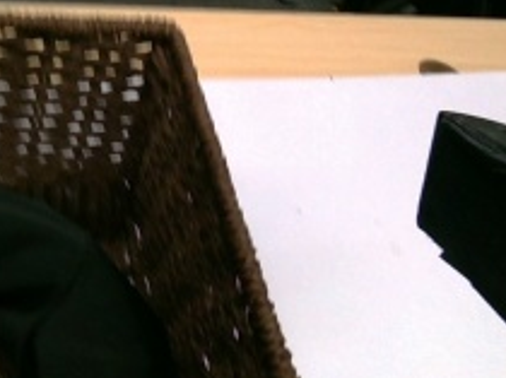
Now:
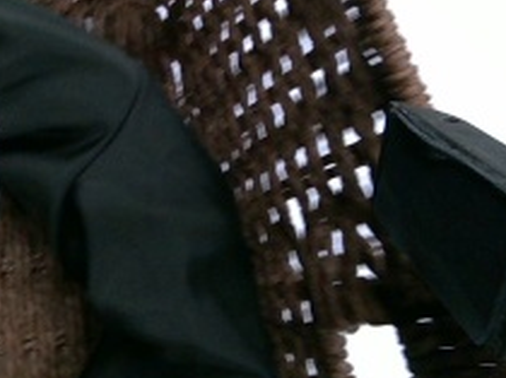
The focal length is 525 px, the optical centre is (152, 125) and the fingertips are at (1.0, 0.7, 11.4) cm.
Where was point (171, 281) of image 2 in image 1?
out of view
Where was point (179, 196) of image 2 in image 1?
[112, 341]
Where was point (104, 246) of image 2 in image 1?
out of view
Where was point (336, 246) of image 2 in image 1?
out of view
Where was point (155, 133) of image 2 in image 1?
[97, 290]
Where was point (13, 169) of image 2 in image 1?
out of view
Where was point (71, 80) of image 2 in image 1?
[32, 251]
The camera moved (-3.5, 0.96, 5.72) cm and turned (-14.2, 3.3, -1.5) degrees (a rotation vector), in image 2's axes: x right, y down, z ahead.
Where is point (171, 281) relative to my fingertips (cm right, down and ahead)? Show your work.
Match in image 1: out of view, so can't triangulate
Depth ≈ 14.1 cm
Right of the camera = (x − centre x) × depth / focal length = (171 − 152) × 14.1 / 525 = 0.5 cm
Down from the camera = (y − centre y) × depth / focal length = (281 − 125) × 14.1 / 525 = 4.2 cm
Offset = (right, down, depth) − fingertips = (0.5, 4.2, 14.1) − (1.0, 0.7, 11.4) = (-0.5, 3.5, 2.7) cm
Would closing now pinch that exact spot? no
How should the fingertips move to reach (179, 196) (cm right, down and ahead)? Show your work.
Match in image 1: (112, 341)
Lens distortion: small
Corrected for the turn = (112, 341) rotated by (14.2, -3.3, 1.5) degrees = (81, 200)
Disparity in x = 81 − 179 = -98 px
Pixels from centre = 81 − 152 = -71 px
Depth = (focal length × move right − pixels from centre × move ahead) / disparity = (525 × (-3.5) − (-71) × 5.72) / (-98) = (-1837.5 − (-406.12)) / (-98) = -1431.38 / (-98) = 14.6 cm
Right of the camera = (x − centre x) × depth / focal length = (179 − 152) × 14.6 / 525 = 0.8 cm
Down from the camera = (y − centre y) × depth / focal length = (196 − 125) × 14.6 / 525 = 2.0 cm
Offset = (right, down, depth) − fingertips = (0.8, 2.0, 14.6) − (1.0, 0.7, 11.4) = (-0.2, 1.3, 3.2) cm
Would closing now pinch that exact spot? no
